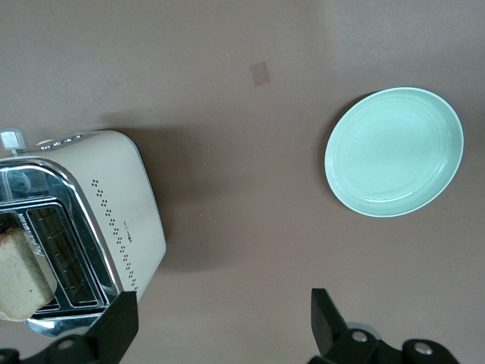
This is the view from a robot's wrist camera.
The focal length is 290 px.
Q: Which of the image's two halves, right or left, should you print if you want the toaster out of the print?
[A] left
[B] right
A: [B]
Q: To bring the toaster to the middle of the view, should the image content be dragged left or right?
[A] right
[B] left
A: [A]
